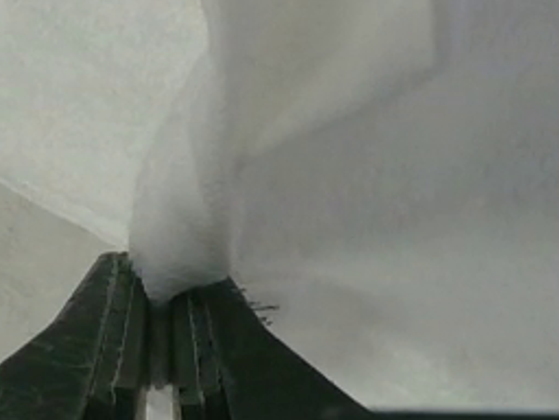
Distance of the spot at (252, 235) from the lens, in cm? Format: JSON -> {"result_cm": 19.6}
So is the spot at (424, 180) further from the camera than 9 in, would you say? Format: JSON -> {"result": false}
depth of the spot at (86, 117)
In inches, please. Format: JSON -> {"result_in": 8.2}
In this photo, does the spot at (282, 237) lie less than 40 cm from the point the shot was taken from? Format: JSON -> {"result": true}
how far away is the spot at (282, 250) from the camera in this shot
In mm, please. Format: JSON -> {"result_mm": 197}
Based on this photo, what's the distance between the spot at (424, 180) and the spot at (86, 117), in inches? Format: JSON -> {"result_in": 3.3}
